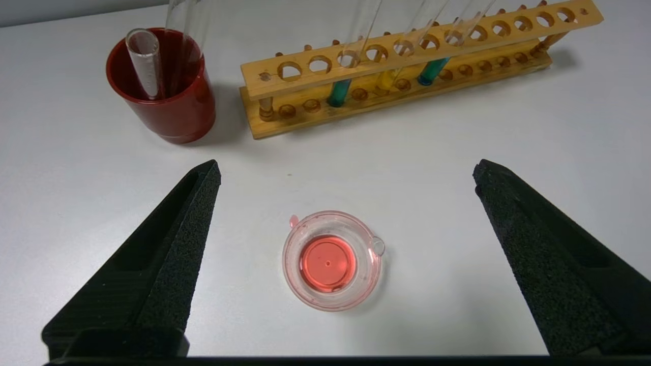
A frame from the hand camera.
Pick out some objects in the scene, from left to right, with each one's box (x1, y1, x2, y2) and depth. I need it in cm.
- dark red cup: [106, 28, 216, 144], 30.8 cm
- glass test tube: [125, 28, 164, 100], 20.5 cm
- glass test tube: [165, 0, 215, 97], 25.6 cm
- wooden test tube rack: [240, 0, 603, 139], 30.1 cm
- clear cup with red liquid: [283, 211, 385, 312], 33.1 cm
- glass test tube: [327, 0, 382, 107], 25.6 cm
- glass test tube: [375, 0, 449, 95], 31.0 cm
- glass test tube: [417, 0, 495, 86], 31.3 cm

